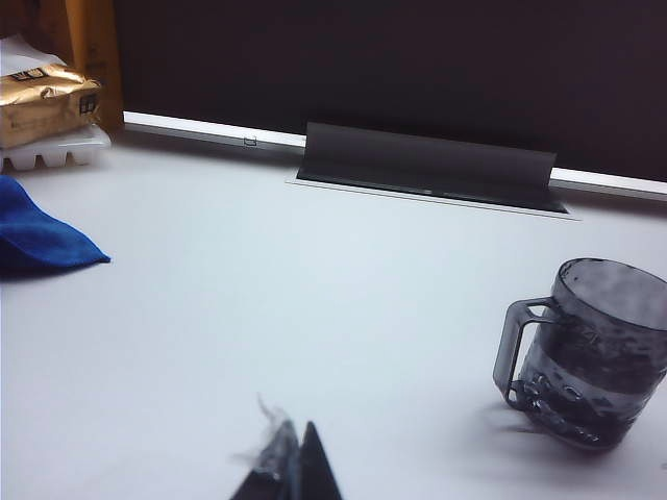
Compared with the jaws, is the cup near column 594, row 369 on the left or the right? Reply in plain English. -> Horizontally, the cup near column 594, row 369 is offset from the gripper to the right.
Along the gripper's forward direction, how far do the fingertips have left to the cup near column 594, row 369? Reply in plain English. -> The fingertips would draw level with the cup near column 594, row 369 after a forward move of 14.0 cm.
